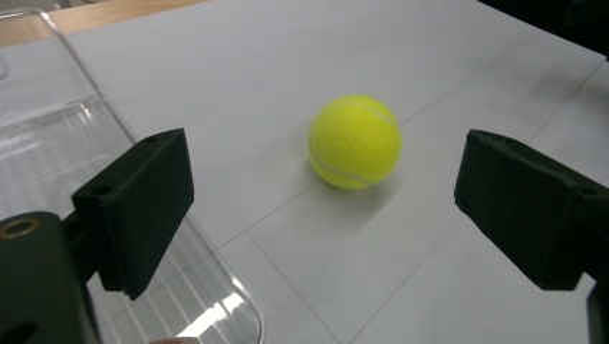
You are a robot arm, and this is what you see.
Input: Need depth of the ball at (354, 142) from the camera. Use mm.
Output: 196 mm.
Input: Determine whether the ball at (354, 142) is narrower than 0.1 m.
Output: Yes.
